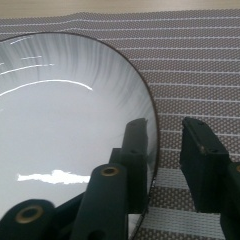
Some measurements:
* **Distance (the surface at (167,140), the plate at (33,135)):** 4 inches
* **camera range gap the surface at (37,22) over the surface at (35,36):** 3 inches
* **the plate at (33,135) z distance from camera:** 6 inches
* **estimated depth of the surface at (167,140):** 5 inches
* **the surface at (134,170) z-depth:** 3 inches
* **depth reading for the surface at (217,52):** 7 inches
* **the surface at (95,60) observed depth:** 6 inches
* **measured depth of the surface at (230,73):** 6 inches
